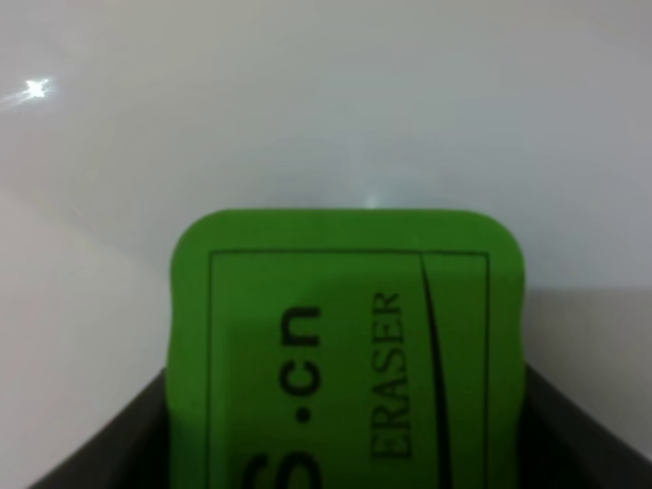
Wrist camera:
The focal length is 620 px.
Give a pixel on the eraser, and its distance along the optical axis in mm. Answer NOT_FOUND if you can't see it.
(347,337), 96 mm
